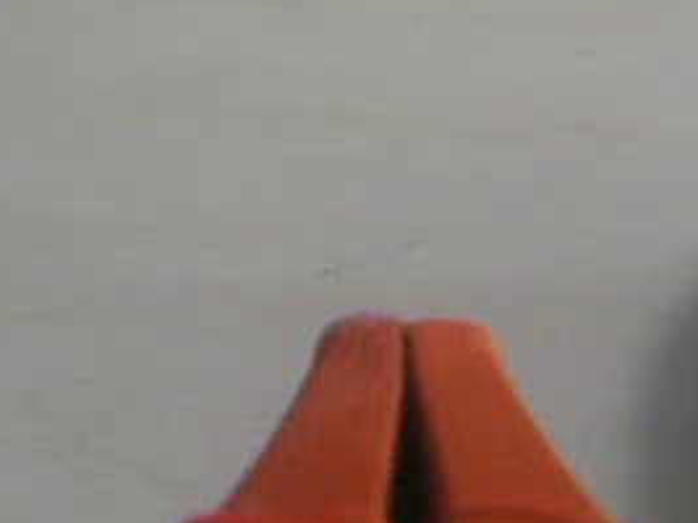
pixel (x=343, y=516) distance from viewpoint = 0.09 metres
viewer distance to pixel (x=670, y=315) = 0.37 metres
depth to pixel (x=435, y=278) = 0.37 metres
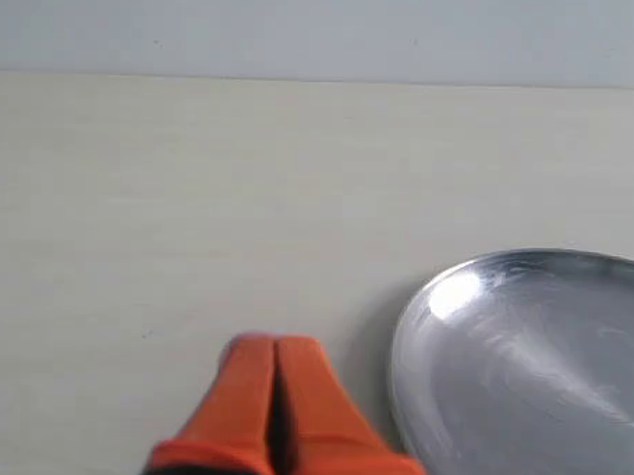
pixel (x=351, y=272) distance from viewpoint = 0.43 metres
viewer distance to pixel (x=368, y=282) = 0.42 metres
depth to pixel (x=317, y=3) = 0.62 metres
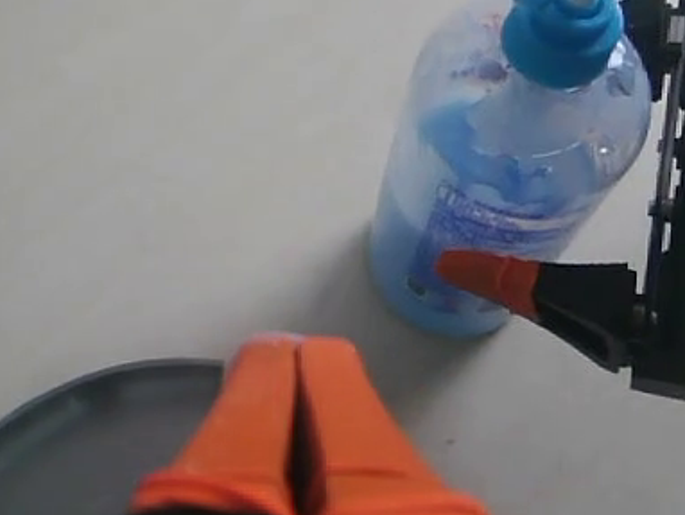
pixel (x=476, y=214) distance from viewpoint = 0.32 metres
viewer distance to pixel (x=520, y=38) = 0.27 metres
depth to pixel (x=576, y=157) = 0.29 metres
